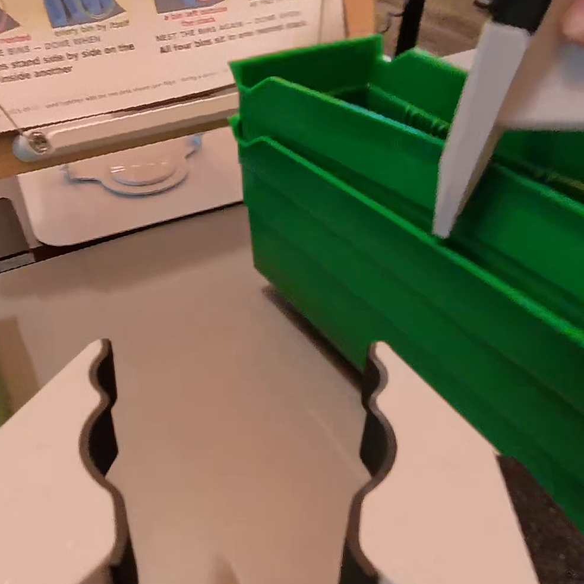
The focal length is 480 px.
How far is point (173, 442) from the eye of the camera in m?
0.264

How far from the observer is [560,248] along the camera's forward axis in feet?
0.568

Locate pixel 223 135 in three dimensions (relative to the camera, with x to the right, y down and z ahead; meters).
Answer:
(-0.078, -0.156, 0.556)

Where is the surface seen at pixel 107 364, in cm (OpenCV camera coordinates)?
(-4.7, 1.9, 11.5)

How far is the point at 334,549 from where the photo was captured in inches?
8.77

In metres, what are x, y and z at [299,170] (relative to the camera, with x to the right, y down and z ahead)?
(0.002, -0.055, 0.258)

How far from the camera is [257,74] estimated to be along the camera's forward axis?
0.960ft

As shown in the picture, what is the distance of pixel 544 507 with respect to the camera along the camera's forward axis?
7.9 centimetres

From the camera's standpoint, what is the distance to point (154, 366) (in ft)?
1.010

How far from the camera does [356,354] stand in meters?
0.278

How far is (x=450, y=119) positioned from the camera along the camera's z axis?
11.60 inches

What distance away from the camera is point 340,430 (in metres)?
0.278
